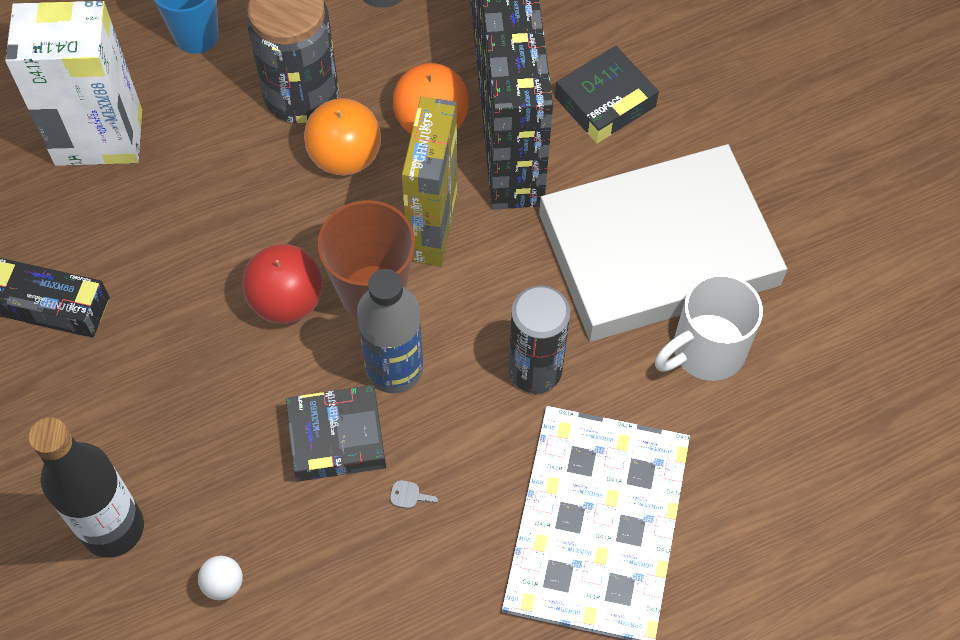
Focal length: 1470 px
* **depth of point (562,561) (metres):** 1.35
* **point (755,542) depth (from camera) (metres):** 1.37
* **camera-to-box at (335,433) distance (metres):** 1.38
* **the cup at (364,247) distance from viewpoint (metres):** 1.46
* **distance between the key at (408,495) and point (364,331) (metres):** 0.17
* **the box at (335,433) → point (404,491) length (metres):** 0.08
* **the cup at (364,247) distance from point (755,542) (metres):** 0.47
